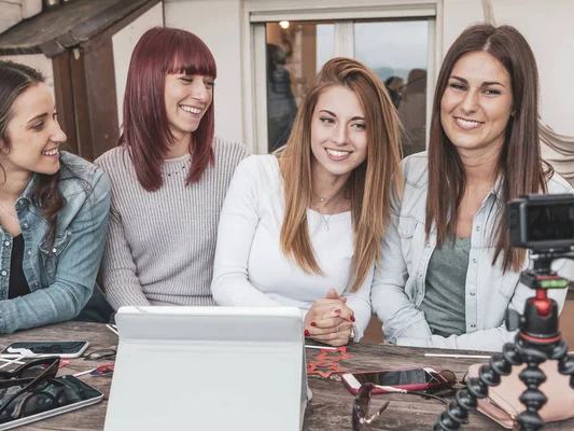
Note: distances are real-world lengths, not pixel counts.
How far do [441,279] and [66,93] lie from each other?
7.89 ft

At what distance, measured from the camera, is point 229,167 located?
6.43ft

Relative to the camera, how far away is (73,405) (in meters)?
1.05

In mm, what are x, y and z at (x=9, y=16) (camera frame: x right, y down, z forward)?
(-1576, -1127, 3515)

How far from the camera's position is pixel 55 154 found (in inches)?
63.4

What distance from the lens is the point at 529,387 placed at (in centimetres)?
73

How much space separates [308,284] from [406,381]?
0.58 m

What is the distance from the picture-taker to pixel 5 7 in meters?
3.48

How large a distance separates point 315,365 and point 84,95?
2712mm

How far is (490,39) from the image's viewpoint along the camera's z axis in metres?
1.57

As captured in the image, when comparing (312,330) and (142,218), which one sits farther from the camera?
(142,218)

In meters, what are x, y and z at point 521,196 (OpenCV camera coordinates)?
(0.27, -0.02, 0.71)

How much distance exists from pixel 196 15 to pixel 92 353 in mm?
3347

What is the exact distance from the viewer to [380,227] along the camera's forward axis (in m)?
1.64

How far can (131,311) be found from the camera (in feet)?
3.12

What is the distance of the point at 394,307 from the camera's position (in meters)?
1.68

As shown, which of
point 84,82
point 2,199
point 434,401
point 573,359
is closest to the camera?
point 573,359

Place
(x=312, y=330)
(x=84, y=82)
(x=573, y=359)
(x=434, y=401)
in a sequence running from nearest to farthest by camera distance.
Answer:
(x=573, y=359), (x=434, y=401), (x=312, y=330), (x=84, y=82)

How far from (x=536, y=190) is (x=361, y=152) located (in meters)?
0.45

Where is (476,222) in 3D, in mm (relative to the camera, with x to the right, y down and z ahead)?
(494, 18, 1626)

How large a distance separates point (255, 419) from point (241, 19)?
367 centimetres

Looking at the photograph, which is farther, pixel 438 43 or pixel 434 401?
pixel 438 43

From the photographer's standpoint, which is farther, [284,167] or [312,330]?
[284,167]
